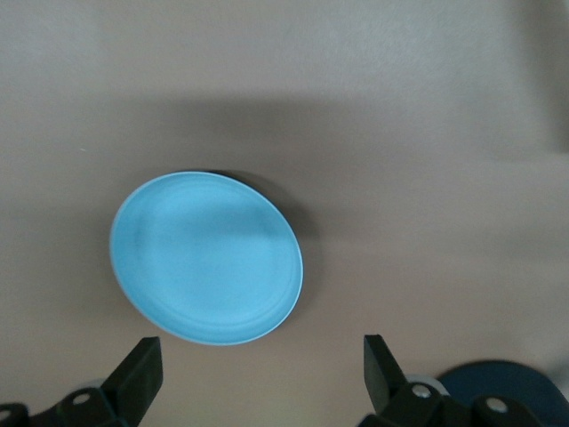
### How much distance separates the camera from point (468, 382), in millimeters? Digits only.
363

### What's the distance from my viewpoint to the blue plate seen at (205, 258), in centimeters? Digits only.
37.3

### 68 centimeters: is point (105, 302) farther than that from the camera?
Nope

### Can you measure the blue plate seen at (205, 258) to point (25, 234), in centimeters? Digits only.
21.8

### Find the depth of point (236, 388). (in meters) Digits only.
0.445

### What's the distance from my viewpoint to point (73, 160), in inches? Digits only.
13.9

